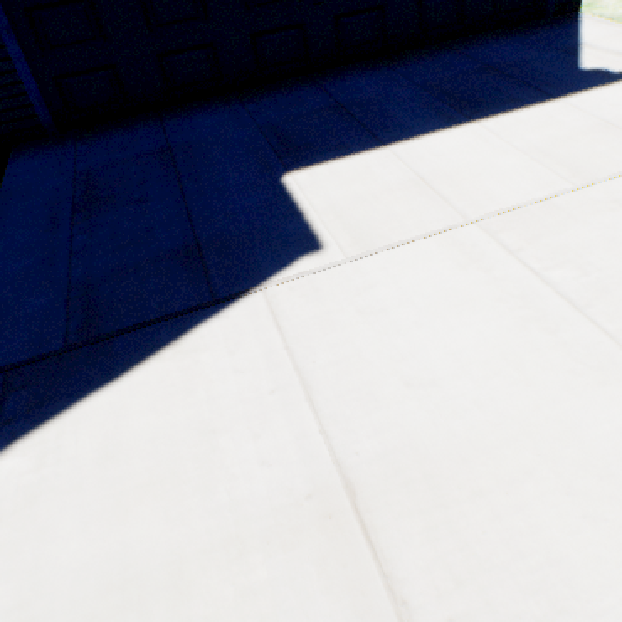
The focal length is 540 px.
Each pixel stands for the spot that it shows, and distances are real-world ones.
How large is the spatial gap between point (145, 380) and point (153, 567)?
1397 millimetres

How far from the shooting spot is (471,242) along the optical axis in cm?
483

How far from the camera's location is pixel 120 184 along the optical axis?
21.6 feet

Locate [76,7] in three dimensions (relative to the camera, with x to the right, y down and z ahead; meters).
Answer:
(-3.22, -4.19, 7.05)

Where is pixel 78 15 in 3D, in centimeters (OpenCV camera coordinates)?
(-323, -411, 713)

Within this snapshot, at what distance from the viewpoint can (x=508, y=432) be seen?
11.0 feet

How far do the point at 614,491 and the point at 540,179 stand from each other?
3467 mm

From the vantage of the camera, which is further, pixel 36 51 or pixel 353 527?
pixel 36 51

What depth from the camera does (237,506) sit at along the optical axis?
10.8 ft

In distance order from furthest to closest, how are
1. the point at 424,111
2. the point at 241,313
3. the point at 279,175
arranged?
1. the point at 424,111
2. the point at 279,175
3. the point at 241,313

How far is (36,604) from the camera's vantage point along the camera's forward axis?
3.07m

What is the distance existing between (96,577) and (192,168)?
15.7ft

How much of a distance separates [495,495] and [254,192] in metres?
4.09

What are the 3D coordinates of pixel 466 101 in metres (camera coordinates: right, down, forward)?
(2.14, -2.90, 7.07)

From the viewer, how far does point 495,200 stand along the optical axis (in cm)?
528

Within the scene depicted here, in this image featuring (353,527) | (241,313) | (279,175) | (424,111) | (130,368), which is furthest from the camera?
(424,111)

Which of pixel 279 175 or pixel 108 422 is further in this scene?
pixel 279 175

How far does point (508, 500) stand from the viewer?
3.09 m

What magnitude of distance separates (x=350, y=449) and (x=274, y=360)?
97 cm

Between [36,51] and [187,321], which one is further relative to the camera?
[36,51]

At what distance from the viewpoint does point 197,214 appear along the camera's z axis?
19.1 feet

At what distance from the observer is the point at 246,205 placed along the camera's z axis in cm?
582

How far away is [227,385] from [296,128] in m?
4.38
